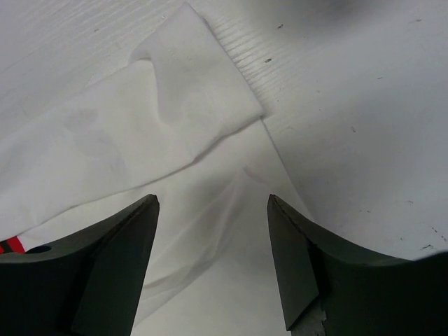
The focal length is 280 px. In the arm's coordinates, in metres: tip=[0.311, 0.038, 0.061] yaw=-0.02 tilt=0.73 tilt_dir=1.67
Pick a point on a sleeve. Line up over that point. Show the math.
Sleeve: pixel (139, 139)
Where the gripper would land: (222, 183)
Error right in the picture ≈ -0.060 m
Error up in the picture ≈ 0.031 m
Picture right, in the arm's axes = (cos(yaw), sin(yaw)) = (cos(-0.02), sin(-0.02)) = (1.000, -0.020)
Picture up, in the arm's axes = (-sin(yaw), cos(yaw)) = (0.020, 1.000)
Move = error right · picture right + error up · picture up = -0.060 · (1.000, -0.020) + 0.031 · (0.020, 1.000) = (-0.059, 0.032) m
Goal = tip + move = (0.311, 0.038) + (-0.059, 0.032) = (0.252, 0.070) m
Length of the move = √((-0.059)² + 0.032²) = 0.067 m
Lined up to begin with (within 0.02 m)? 0.067 ≥ 0.02, so no
